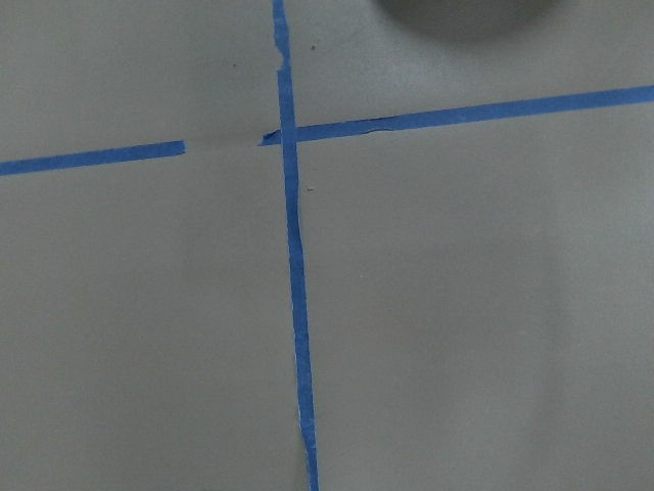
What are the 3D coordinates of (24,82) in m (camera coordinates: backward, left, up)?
(-0.340, 0.220, 0.117)

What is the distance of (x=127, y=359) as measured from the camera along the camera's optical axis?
321 millimetres

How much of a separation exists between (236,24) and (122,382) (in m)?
0.256

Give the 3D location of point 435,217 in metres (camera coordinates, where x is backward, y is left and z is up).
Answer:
(-0.301, -0.069, 0.017)

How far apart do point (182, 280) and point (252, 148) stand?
3.97 inches

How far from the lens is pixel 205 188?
32.0 cm

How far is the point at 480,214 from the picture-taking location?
298 millimetres

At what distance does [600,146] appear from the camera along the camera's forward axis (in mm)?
292

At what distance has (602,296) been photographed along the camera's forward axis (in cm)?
28.7

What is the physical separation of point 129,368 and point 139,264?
0.233ft

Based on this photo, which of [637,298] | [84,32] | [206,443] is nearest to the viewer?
[637,298]

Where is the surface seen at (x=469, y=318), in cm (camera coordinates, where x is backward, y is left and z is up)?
(-29.6, -8.8, -4.7)

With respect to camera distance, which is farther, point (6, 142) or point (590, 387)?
point (6, 142)

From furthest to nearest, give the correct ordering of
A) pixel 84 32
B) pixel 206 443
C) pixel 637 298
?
pixel 84 32 > pixel 206 443 > pixel 637 298

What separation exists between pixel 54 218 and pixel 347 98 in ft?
0.723

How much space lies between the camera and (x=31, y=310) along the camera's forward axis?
13.02 inches

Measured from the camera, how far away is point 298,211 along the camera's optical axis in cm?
31.2

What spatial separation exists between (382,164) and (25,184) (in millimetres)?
253

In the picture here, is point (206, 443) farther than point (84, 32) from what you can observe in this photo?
No

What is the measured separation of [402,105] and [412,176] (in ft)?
0.153

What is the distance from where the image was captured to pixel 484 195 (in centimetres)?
29.8

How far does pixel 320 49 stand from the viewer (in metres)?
0.315
